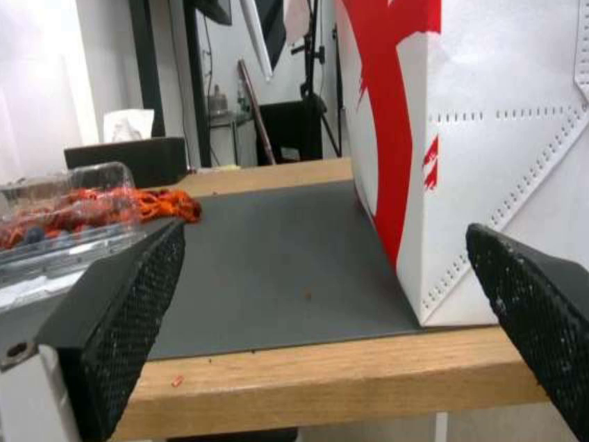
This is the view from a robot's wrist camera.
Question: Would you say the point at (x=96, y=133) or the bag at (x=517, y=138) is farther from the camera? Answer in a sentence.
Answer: For the point at (x=96, y=133) versus the bag at (x=517, y=138), the deeper object is the point at (x=96, y=133).

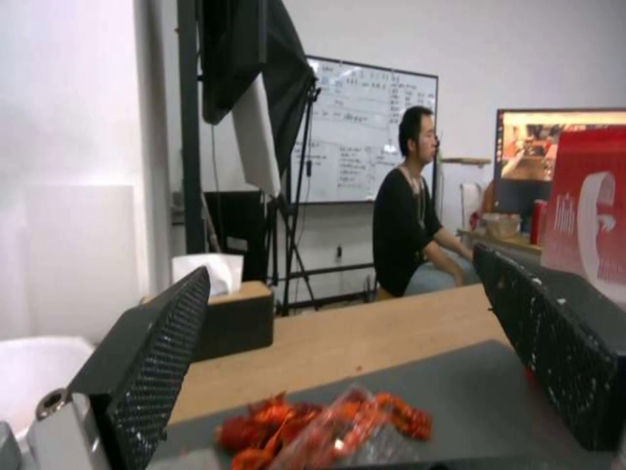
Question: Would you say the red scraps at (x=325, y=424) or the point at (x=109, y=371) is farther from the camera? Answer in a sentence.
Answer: For the red scraps at (x=325, y=424) versus the point at (x=109, y=371), the deeper object is the red scraps at (x=325, y=424).

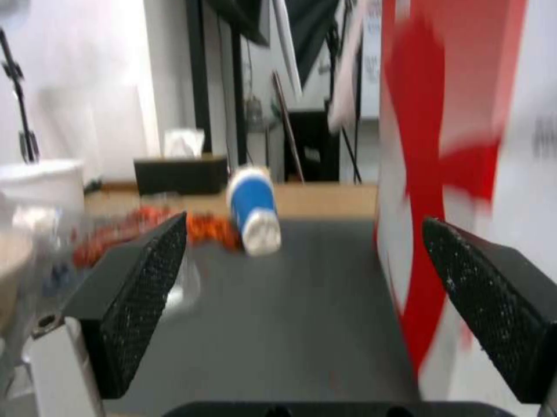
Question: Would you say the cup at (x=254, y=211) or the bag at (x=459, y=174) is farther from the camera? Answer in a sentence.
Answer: For the cup at (x=254, y=211) versus the bag at (x=459, y=174), the deeper object is the cup.

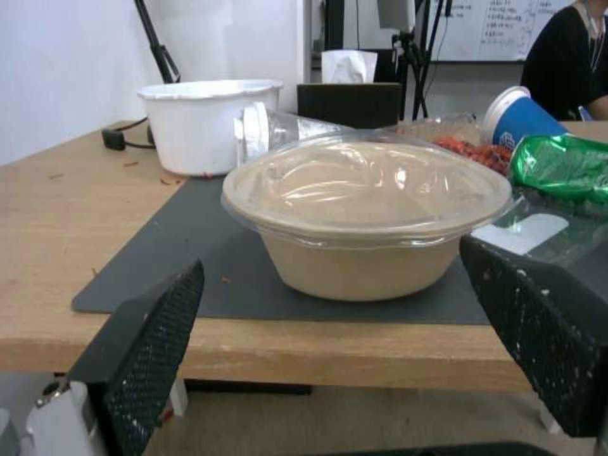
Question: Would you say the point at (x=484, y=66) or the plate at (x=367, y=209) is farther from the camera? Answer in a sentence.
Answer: For the point at (x=484, y=66) versus the plate at (x=367, y=209), the deeper object is the point at (x=484, y=66).

